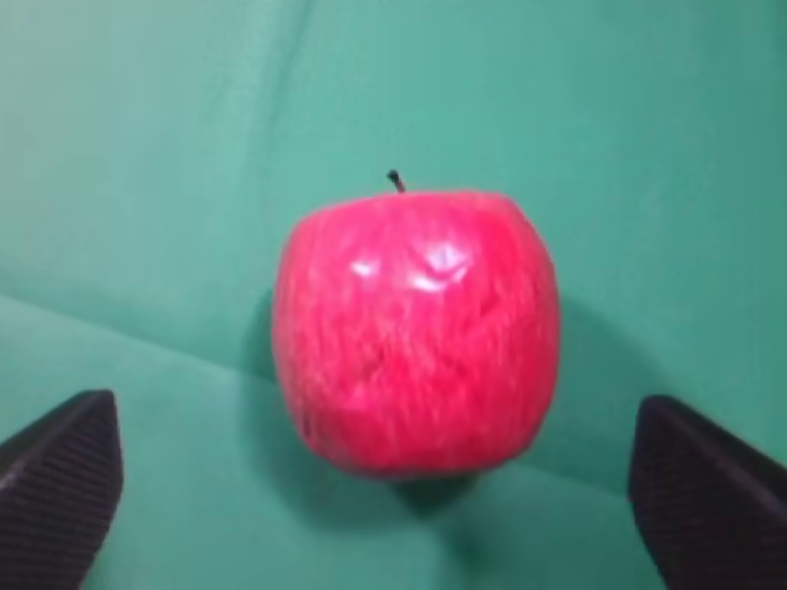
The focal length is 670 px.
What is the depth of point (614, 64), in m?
0.23
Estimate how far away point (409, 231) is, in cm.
14.8
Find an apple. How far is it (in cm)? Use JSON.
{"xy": [417, 297], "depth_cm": 14.2}
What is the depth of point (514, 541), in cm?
20.6
